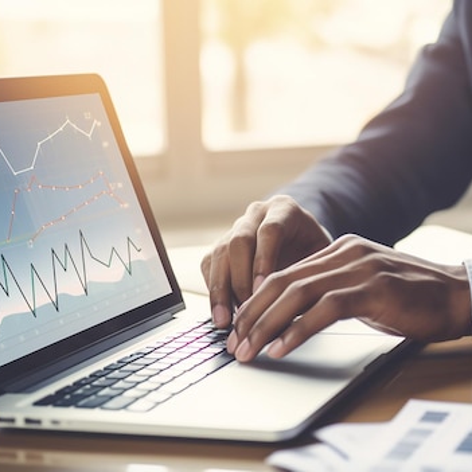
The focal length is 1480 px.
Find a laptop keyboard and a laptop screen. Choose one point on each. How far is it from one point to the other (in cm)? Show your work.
Laptop keyboard: pixel (148, 373), depth: about 103.1 cm
Laptop screen: pixel (23, 219), depth: about 109.0 cm
Gap across the image: about 14.4 cm
Depth gap = 109.0 - 103.1 = 5.9 cm
Distance = sqrt(gap across the image^2 + depth gap^2) = sqrt(14.4^2 + 5.9^2) = 15.6 cm
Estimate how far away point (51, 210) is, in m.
1.120
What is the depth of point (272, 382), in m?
1.013
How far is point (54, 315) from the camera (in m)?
1.076
